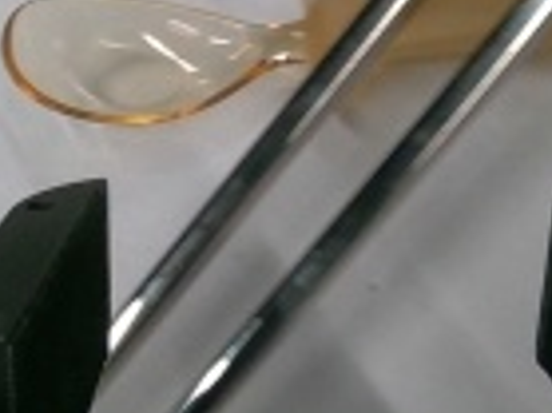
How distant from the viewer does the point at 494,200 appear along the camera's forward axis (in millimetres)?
137

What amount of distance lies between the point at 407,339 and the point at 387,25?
5.0cm

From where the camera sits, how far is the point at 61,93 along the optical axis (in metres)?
0.142

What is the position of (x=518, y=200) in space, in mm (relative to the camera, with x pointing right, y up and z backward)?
(38, 1, -137)

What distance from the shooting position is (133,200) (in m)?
0.146

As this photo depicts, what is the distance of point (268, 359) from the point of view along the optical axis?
0.132 m

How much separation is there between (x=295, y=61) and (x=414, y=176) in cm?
2.9

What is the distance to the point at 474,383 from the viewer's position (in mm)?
127

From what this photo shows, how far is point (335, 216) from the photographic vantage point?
13.9cm

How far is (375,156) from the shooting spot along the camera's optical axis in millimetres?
143

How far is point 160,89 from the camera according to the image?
5.97 inches

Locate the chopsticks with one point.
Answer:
(395, 180)

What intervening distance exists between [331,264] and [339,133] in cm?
2.5

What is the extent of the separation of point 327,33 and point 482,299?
49 millimetres

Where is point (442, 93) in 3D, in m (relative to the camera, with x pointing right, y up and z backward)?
(0.027, 0.018, -0.141)
